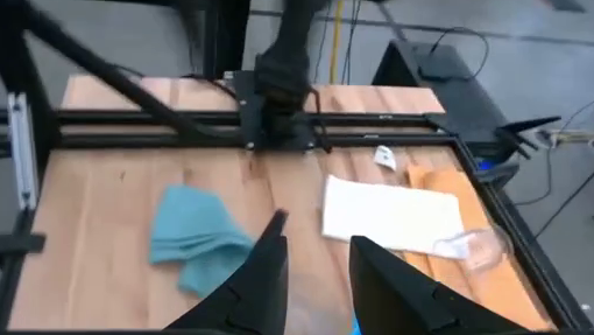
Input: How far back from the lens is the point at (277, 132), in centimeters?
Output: Close to 66.0 centimeters.
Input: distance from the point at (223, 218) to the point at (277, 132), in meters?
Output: About 0.209 meters.
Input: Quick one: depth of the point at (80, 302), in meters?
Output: It's roughly 0.443 meters from the lens.
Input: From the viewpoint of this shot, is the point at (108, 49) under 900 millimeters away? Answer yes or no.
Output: No
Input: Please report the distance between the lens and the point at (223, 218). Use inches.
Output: The depth is 20.1 inches.
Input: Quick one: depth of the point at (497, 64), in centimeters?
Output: It's about 298.9 centimeters away.
